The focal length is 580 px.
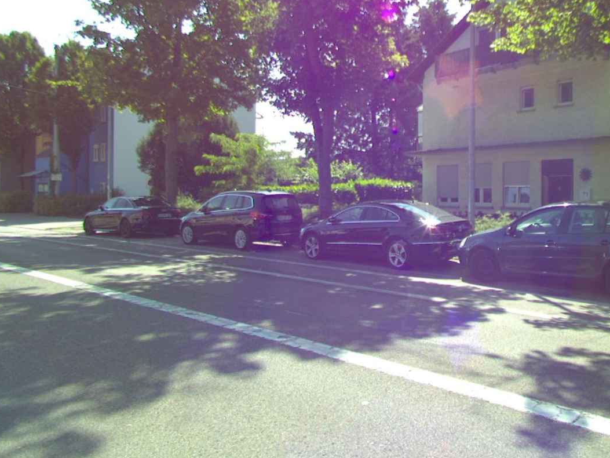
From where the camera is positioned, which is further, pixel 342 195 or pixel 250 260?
pixel 342 195

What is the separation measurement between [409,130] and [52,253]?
95.0 ft

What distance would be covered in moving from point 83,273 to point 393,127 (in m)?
35.8

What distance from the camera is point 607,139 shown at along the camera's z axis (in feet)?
53.9

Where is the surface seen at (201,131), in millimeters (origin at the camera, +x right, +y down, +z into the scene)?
(-5433, -5102, 31808)

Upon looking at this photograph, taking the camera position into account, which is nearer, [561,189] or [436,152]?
[561,189]

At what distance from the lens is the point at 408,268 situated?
11872mm

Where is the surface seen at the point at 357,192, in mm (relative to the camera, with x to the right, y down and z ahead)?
(2198, -1465, 23674)

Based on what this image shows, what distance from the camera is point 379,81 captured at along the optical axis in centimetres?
1728

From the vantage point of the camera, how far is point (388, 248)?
479 inches

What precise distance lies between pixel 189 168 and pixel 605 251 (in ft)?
81.7

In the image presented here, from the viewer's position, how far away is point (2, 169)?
51.6 metres

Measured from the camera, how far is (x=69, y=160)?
44139mm

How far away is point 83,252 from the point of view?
16.1 meters

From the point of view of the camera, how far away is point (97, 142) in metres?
43.6

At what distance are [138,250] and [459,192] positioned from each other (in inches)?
500

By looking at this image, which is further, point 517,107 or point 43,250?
point 517,107

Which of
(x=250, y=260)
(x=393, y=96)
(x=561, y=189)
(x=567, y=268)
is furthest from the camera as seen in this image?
(x=393, y=96)

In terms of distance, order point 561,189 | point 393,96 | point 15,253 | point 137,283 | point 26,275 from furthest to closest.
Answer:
point 393,96 > point 561,189 > point 15,253 > point 26,275 > point 137,283

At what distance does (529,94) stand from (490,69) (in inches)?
85.7

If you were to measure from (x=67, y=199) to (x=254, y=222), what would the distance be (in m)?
27.5

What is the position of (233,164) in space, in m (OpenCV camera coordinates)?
(-3.34, -3.04, 28.51)

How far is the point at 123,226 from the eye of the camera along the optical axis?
2150cm
